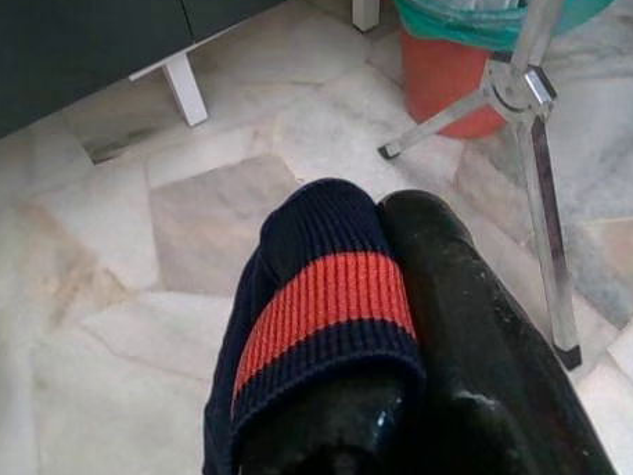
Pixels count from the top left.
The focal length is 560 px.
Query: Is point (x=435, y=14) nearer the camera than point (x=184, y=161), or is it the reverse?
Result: Point (x=435, y=14) sits closer.
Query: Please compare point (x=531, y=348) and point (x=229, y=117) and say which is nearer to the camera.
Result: Point (x=531, y=348), by the look of it.
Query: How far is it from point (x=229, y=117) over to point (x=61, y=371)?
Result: Around 486 mm, point to point.
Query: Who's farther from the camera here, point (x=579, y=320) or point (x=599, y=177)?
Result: Point (x=599, y=177) is further away.
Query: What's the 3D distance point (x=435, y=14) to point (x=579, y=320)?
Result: Estimated: 420 mm.
